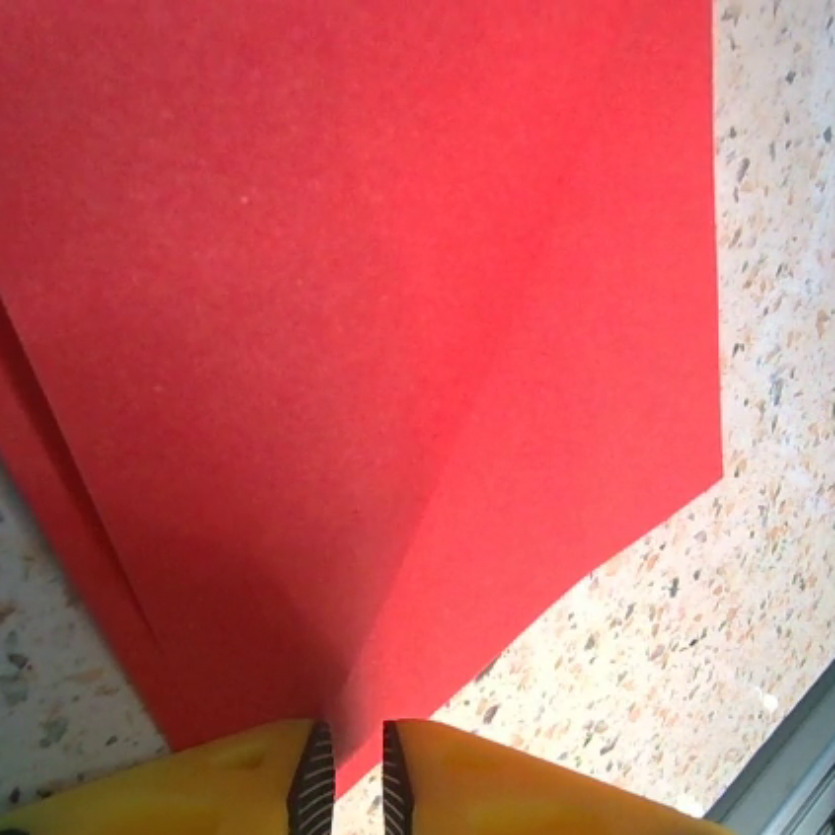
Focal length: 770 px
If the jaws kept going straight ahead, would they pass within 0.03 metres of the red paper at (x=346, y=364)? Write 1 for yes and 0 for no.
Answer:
0
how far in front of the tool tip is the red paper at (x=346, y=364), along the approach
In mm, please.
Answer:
8
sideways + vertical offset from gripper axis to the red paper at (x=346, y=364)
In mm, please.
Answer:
left: 1; up: 47
